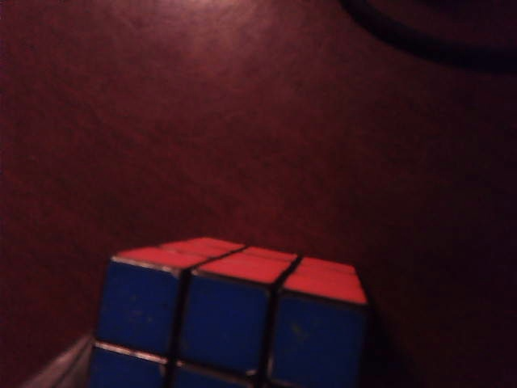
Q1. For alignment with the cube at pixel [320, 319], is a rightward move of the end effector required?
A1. yes

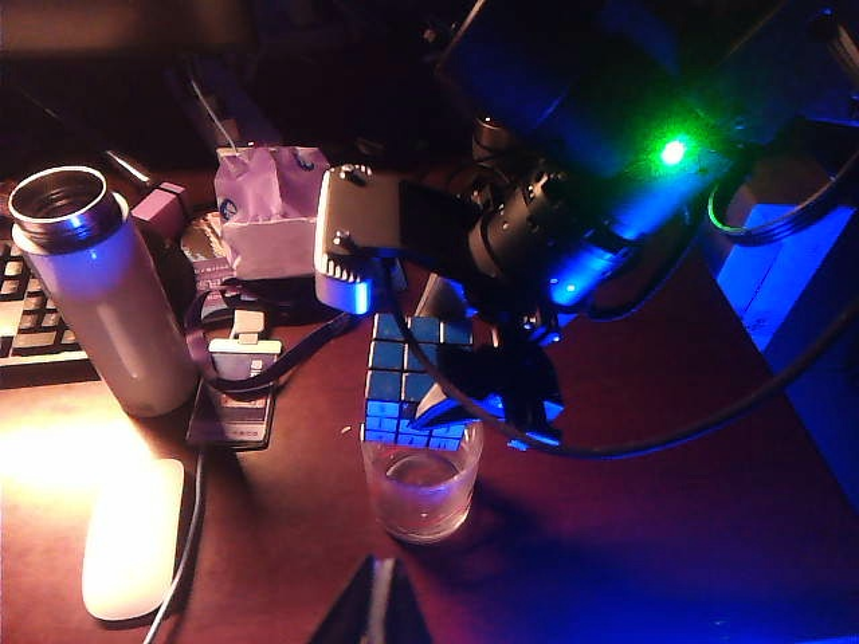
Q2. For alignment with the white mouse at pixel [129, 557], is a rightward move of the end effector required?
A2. no

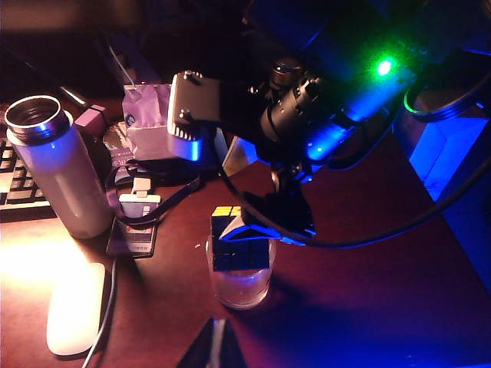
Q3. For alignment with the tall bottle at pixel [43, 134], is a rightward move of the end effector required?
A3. no

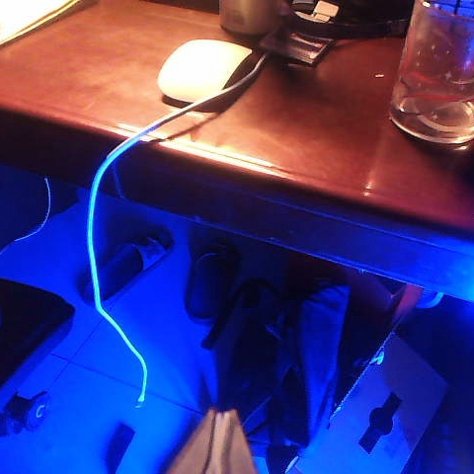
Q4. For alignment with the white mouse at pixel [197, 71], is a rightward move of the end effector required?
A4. no

